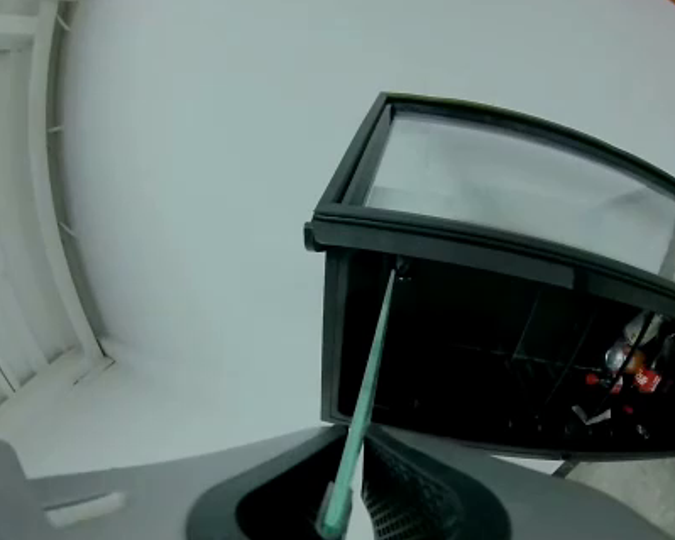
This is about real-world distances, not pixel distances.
distance from the point at (526,121) to the point at (225,171) is roughly 79.2 cm
The estimated distance from the point at (357,112) to the point at (513,193) is 44.8 cm.
The real-world distance between the point at (278,275) and the point at (330,114) is approximately 49.4 cm.
By my estimate, the point at (513,193) is 31.6 cm from the camera.
The point at (357,112) and the point at (278,275) differ in depth, and the closer of them is the point at (357,112).
Seen from the camera, of the point at (225,171) and the point at (526,121) the further one is the point at (225,171).
